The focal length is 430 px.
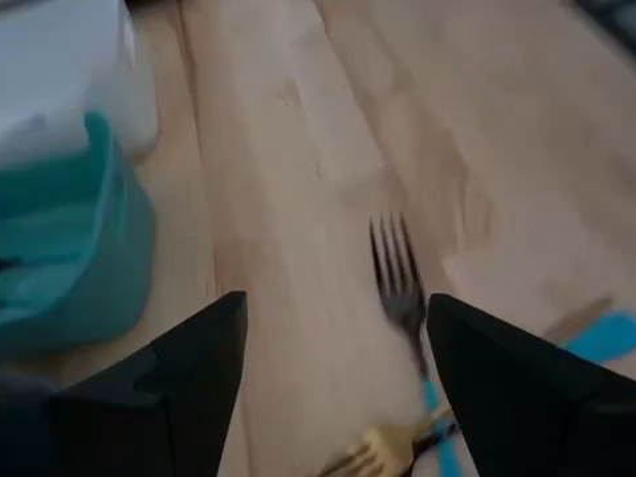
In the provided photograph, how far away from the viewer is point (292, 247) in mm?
282

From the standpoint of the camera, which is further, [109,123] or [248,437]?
[109,123]

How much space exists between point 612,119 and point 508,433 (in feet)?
0.979

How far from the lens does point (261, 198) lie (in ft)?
1.008

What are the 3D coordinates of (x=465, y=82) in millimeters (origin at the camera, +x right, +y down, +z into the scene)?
(115, -121, 336)

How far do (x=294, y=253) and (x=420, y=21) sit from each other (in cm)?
25.5

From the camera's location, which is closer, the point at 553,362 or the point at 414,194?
the point at 553,362

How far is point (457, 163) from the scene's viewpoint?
29.5 centimetres

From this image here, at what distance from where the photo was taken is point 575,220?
25.9cm

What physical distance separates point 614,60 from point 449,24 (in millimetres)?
131

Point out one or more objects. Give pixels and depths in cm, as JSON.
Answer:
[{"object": "teal tray", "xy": [106, 252], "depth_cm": 22.1}, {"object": "dark fork", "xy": [398, 288], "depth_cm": 25.4}]

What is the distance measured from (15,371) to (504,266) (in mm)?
307

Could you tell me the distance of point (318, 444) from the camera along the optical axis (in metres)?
0.217

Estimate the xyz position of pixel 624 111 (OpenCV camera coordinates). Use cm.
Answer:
(20.9, -8.6, 29.6)

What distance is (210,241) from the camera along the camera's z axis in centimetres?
29.5

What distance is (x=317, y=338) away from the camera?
0.807 feet

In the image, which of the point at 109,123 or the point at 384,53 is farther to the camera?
the point at 384,53

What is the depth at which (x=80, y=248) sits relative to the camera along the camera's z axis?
1.003 feet
